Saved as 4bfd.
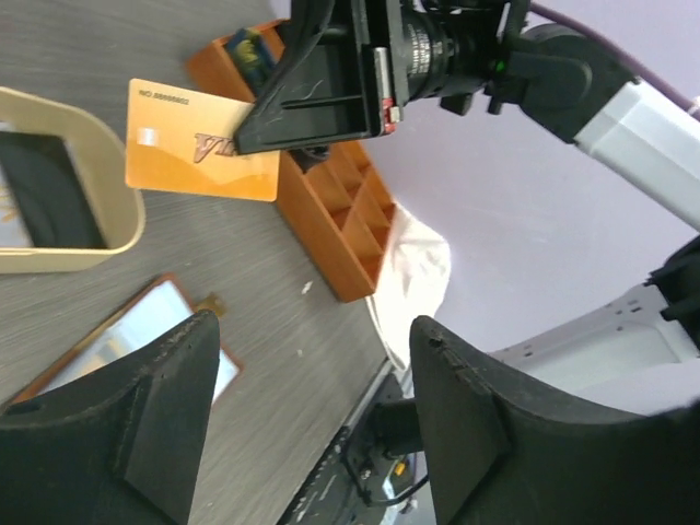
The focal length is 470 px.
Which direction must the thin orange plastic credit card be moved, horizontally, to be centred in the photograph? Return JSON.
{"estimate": "right"}
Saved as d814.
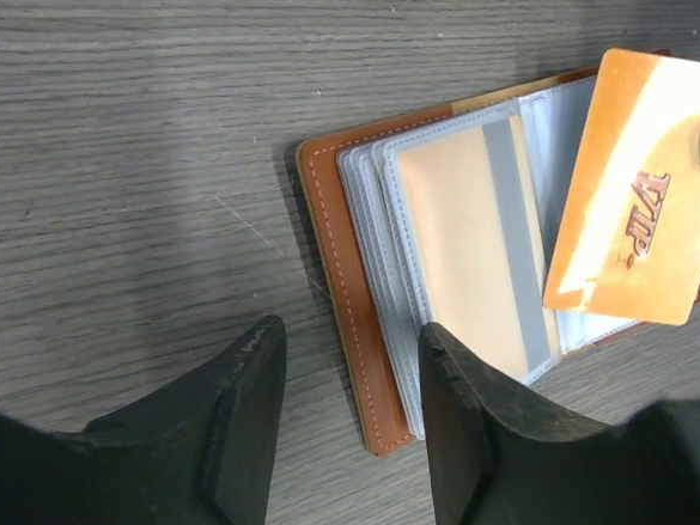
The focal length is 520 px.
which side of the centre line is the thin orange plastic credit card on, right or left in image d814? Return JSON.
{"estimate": "right"}
